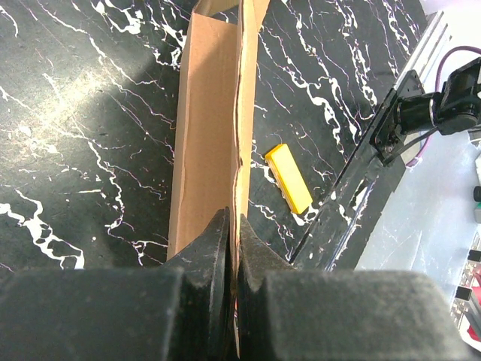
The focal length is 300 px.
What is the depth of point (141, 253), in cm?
27.8
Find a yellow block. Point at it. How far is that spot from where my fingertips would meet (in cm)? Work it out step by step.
Where the fingertips would meet: at (231, 220), depth ≈ 14.9 cm
Yellow block: at (289, 178), depth ≈ 36.4 cm
Ahead = object depth − fingertip depth = 36.4 − 14.9 = 21.5 cm
Right of the fingertips ≈ 6.9 cm
Down from the fingertips ≈ -2.4 cm
Straight-line distance = √(ahead² + right² + down²) = √(21.5² + 6.9² + (-2.4)²) = 22.7 cm
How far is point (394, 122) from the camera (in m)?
0.509
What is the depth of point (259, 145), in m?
0.354
